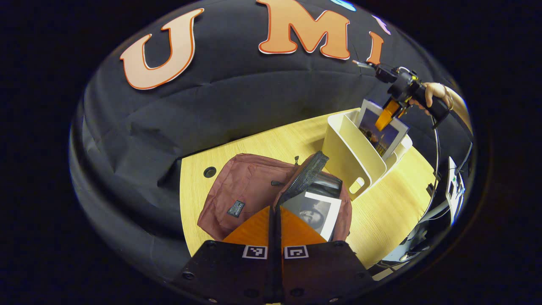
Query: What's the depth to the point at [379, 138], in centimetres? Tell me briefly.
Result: Roughly 31.5 cm from the viewpoint.
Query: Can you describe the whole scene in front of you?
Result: A maroon bag and a pale open container sit on a light wooden table, with a black cloth backdrop and large orange letters behind them. Your orange fingers are at the bottom near the bag, and a hand on the right holds another gripper over the container. The view is a round fisheye image with dark edges.
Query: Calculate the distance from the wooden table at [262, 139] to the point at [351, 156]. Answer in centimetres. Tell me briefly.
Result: Just about 40.6 cm.
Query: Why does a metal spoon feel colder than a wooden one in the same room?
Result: Metal conducts heat away from your hand faster than wood does.
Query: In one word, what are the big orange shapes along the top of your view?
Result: Letters
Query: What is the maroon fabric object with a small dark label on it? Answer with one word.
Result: Bag
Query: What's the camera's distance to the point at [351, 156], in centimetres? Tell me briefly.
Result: 32.0 cm from the camera.
